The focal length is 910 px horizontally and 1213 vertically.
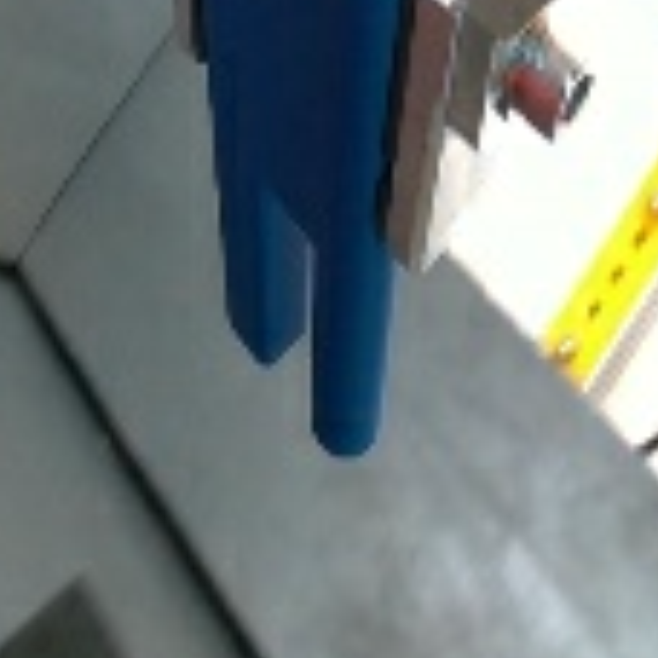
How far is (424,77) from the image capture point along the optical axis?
4.37 inches

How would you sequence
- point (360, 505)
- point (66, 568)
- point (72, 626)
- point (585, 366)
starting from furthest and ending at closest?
point (585, 366)
point (360, 505)
point (66, 568)
point (72, 626)

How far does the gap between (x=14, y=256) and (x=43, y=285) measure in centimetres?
2.1

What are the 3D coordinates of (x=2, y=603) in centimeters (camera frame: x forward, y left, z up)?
(29.8, 10.9, -6.9)

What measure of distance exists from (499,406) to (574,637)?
9.4 cm

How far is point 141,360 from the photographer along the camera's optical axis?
44.5cm

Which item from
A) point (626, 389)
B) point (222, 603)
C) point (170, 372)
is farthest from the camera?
point (626, 389)

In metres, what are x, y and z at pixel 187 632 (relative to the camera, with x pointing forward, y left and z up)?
(0.369, 0.058, -0.093)

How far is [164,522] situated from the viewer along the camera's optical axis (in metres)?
0.411

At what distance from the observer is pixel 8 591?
0.995 ft

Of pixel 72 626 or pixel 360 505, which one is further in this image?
pixel 360 505

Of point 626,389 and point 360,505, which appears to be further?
point 626,389

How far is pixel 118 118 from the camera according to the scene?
539mm

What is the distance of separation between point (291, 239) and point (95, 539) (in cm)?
22.5

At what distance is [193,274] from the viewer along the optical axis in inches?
18.83

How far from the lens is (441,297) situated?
0.488m

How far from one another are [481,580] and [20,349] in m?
0.230

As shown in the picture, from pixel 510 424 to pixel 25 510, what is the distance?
0.232m

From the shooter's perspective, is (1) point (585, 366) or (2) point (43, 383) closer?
(2) point (43, 383)

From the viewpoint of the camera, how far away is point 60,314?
0.456 m

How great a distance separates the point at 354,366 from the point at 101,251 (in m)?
0.343

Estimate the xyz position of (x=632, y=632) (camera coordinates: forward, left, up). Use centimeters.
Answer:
(40.0, -12.9, -9.7)

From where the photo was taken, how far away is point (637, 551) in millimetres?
422
